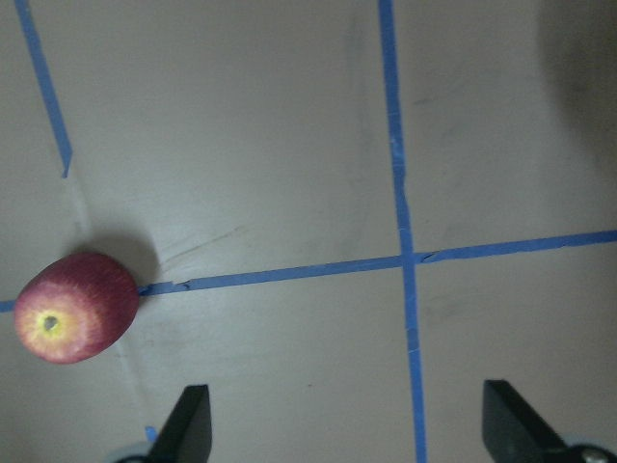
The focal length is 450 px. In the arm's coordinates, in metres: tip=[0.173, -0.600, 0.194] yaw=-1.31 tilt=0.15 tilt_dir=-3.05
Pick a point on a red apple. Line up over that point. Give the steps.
Red apple: at (75, 308)
Spot straight below the gripper: (332, 242)
Gap right in the image ≈ -0.175 m
Gap up in the image ≈ -0.026 m
Image right, in the arm's axes = (cos(yaw), sin(yaw)) = (cos(-1.31), sin(-1.31)) = (0.258, -0.966)
Image up, in the arm's axes = (-sin(yaw), cos(yaw)) = (0.966, 0.258)
Move = gap right × image right + gap up × image up = -0.175 × (0.258, -0.966) + (-0.026) × (0.966, 0.258) = (-0.070, 0.162) m
Target = tip + move = (0.173, -0.600) + (-0.070, 0.162) = (0.103, -0.438) m
Length of the move = √((-0.070)² + 0.162²) = 0.176 m
Already lined up (within 0.02 m)? 0.176 ≥ 0.02, so no
